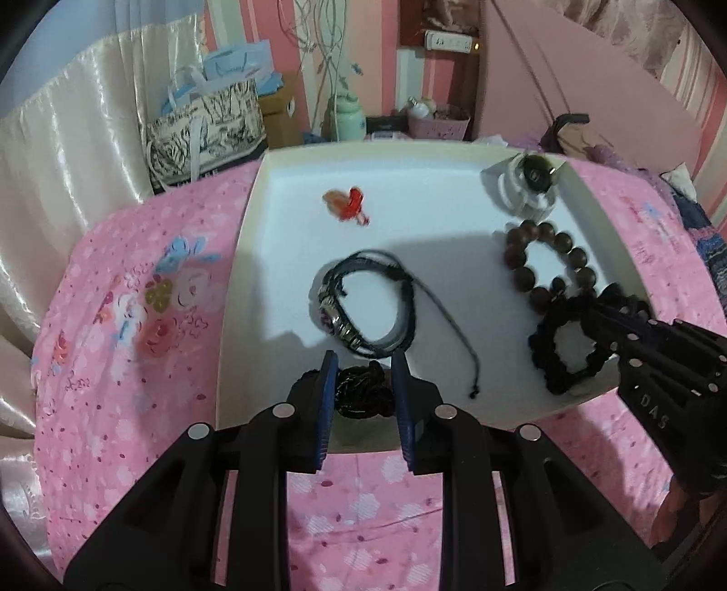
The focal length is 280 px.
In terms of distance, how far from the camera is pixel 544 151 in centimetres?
74.1

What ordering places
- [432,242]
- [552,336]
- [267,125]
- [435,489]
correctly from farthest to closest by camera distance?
[267,125] → [432,242] → [552,336] → [435,489]

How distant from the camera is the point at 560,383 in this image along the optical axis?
14.1 cm

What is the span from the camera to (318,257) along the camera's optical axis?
0.680 ft

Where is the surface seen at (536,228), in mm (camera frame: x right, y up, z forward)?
(146, 52, 202)

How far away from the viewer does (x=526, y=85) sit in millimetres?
587

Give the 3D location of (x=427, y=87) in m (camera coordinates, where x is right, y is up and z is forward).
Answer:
(0.215, 0.673, 0.740)

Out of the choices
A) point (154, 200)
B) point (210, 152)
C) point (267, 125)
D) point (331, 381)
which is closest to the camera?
point (331, 381)

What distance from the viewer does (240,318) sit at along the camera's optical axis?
0.538 feet

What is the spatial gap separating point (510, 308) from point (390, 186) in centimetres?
14.8

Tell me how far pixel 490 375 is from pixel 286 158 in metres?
0.245

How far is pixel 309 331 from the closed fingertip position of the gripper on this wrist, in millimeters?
59

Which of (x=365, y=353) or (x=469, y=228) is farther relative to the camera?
(x=469, y=228)

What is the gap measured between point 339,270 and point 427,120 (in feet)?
2.559

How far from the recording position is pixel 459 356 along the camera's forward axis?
16.7 cm

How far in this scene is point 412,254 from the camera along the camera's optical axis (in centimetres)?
20.7

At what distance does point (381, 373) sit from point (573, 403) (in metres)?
0.148

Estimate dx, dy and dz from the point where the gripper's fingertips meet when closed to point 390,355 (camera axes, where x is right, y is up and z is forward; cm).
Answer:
(1.6, -0.4, 3.5)

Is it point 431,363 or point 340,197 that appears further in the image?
point 340,197

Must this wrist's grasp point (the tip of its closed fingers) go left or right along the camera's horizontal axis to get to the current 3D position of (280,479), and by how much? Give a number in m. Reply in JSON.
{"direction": "left", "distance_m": 0.019}

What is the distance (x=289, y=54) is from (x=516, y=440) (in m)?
0.941

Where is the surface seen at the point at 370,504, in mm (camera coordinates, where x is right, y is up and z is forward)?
(4, -121, 125)

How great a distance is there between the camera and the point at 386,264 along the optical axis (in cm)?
19.2

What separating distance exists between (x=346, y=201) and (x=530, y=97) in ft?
2.845

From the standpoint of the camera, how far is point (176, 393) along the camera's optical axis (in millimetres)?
149

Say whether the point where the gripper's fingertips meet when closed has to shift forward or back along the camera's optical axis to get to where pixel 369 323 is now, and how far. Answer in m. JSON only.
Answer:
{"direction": "forward", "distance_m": 0.050}
